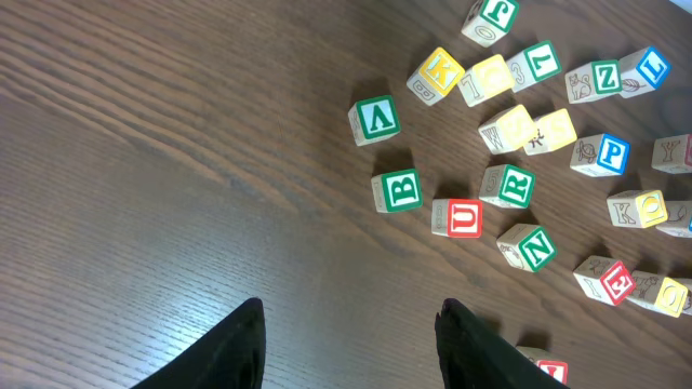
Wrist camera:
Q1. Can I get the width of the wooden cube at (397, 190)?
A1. 1.4 inches

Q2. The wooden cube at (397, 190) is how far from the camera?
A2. 10.7 inches

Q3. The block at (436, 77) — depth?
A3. 11.0 inches

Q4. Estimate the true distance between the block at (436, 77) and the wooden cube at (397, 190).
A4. 3.8 inches

